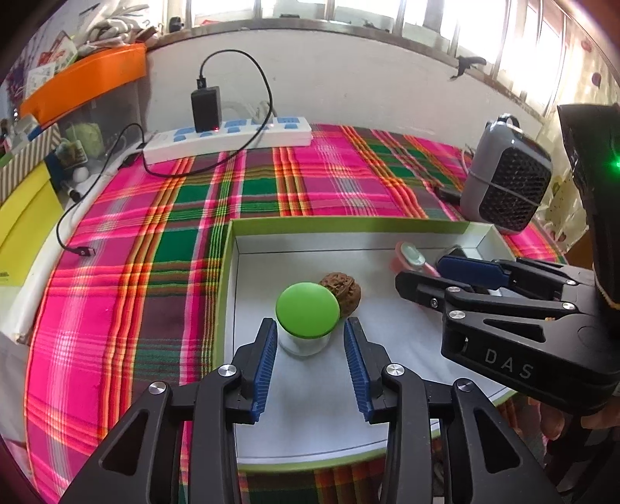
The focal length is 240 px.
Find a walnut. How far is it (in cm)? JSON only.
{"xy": [343, 291], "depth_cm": 13.7}
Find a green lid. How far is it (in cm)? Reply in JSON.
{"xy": [307, 315], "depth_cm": 11.8}
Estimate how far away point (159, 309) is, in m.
0.143
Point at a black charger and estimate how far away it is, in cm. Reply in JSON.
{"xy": [207, 109], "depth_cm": 25.9}
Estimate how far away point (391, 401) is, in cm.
6.5
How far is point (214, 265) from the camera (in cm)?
17.1
